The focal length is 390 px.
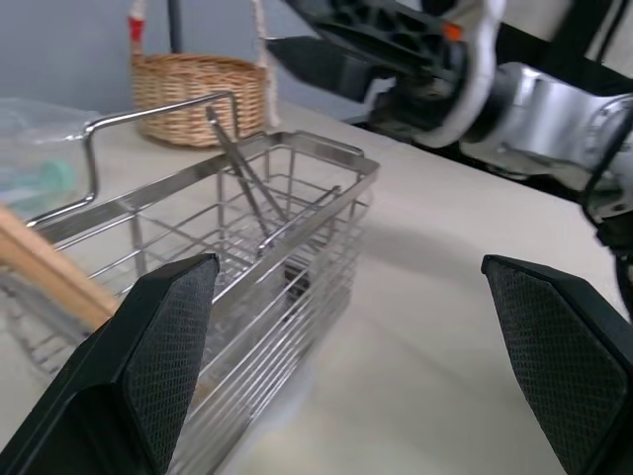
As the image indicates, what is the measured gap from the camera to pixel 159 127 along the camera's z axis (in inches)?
21.59

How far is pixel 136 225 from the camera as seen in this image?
0.20m

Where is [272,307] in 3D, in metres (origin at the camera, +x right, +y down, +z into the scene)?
(-0.020, 0.034, 0.199)

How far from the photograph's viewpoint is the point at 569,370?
2.67 inches

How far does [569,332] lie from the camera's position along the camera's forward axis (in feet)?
0.22

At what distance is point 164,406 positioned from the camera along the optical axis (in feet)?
0.22

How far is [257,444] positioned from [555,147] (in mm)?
242

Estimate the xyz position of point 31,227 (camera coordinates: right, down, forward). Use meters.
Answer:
(-0.106, -0.005, 0.147)

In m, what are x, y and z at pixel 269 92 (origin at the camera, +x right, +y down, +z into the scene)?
(-0.070, -0.240, 0.633)

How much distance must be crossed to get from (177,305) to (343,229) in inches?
7.25

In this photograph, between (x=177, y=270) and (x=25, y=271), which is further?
(x=25, y=271)

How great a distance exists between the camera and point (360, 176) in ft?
0.84

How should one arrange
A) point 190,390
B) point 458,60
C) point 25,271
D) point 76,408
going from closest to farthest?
point 76,408
point 190,390
point 25,271
point 458,60

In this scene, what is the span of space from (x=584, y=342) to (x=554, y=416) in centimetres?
1.8

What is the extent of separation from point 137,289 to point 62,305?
0.10 m

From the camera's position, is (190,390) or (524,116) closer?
(190,390)

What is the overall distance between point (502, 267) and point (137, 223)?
168 millimetres

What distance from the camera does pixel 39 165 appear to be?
384mm

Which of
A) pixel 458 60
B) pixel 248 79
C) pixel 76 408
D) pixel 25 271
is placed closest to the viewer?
pixel 76 408

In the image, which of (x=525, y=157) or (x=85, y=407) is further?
(x=525, y=157)

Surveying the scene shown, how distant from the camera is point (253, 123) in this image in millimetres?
607

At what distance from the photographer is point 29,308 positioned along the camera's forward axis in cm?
13.0

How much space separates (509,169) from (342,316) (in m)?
0.17
